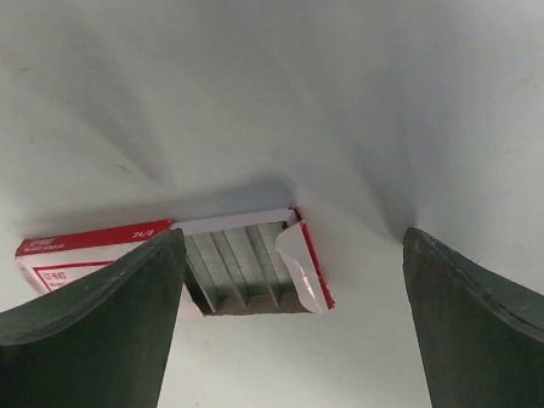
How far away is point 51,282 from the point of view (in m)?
0.19

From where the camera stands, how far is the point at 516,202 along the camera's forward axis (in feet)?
0.43

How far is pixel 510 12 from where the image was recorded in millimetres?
103

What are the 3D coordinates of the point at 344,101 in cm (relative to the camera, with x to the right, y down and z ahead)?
(1.9, -2.8, 12.6)

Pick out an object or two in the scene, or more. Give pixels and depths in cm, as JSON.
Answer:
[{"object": "box", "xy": [97, 248], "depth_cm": 17.2}]

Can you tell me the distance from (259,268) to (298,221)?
26 mm

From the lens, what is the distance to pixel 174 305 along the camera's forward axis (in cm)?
14.2

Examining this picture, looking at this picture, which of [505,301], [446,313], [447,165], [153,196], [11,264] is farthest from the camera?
[11,264]

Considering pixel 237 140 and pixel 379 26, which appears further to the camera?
pixel 237 140

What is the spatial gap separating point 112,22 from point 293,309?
0.11 meters

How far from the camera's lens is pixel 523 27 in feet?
0.34

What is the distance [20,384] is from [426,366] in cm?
9.9

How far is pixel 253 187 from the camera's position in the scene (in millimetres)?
150

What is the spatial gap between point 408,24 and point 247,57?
1.66 inches

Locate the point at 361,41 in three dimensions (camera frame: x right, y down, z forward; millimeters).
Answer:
(22, -40, 115)

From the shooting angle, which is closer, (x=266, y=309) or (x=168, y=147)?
(x=168, y=147)

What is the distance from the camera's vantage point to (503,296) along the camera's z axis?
8.9 centimetres

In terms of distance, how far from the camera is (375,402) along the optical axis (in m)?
0.20
